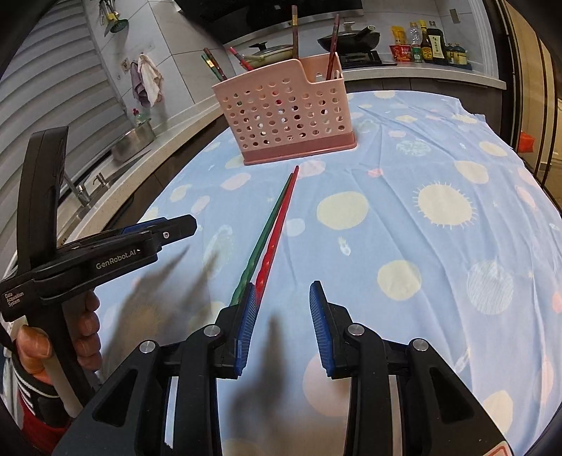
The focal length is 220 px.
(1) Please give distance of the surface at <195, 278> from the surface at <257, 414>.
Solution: The distance separating the surface at <195, 278> and the surface at <257, 414> is roughly 14.1 centimeters.
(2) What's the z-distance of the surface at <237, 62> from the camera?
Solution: The surface at <237, 62> sits 109.3 centimeters from the camera.
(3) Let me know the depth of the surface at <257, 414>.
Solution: Relative to the camera, the surface at <257, 414> sits at a depth of 10.3 centimeters.
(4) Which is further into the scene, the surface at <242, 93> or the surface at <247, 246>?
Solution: Of the surface at <242, 93> and the surface at <247, 246>, the one sitting further away is the surface at <242, 93>.
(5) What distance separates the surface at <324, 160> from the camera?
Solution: The z-distance from the camera to the surface at <324, 160> is 28.4 centimeters.
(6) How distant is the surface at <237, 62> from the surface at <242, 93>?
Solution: The distance separating the surface at <242, 93> and the surface at <237, 62> is roughly 130.2 centimeters.
